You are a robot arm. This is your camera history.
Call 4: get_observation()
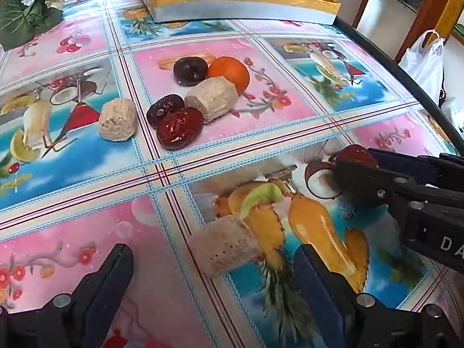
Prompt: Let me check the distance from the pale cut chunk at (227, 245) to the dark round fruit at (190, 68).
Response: ~13.9 cm

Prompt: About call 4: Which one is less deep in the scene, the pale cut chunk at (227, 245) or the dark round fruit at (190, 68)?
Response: The pale cut chunk is nearer.

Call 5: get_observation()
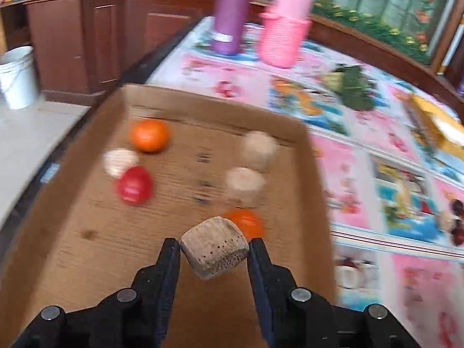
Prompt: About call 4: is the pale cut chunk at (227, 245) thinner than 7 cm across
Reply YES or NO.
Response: YES.

